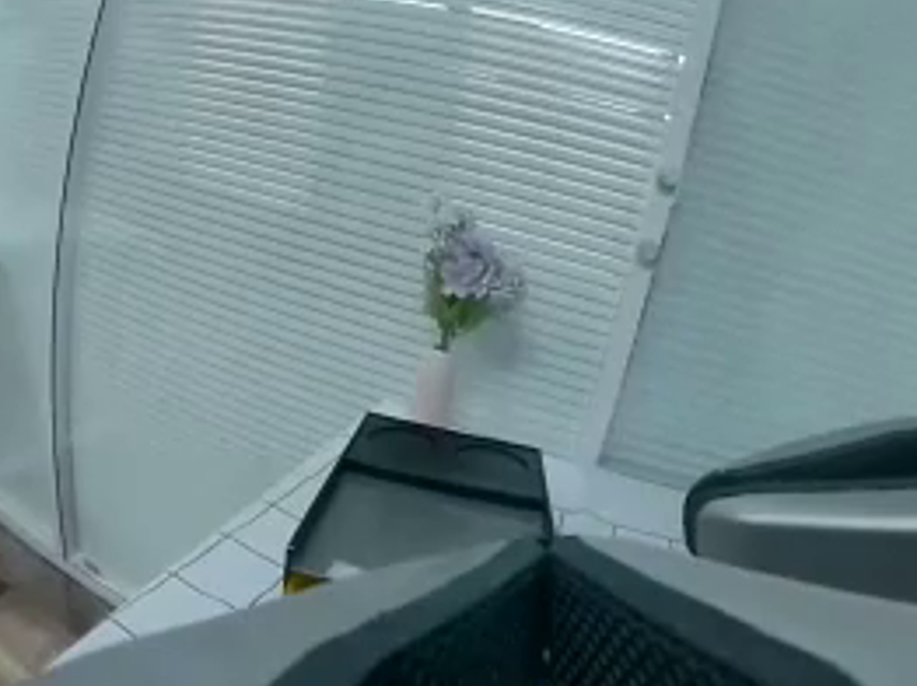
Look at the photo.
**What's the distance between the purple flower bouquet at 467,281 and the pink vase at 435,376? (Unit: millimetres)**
159 mm.

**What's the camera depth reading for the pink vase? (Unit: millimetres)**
697 mm.

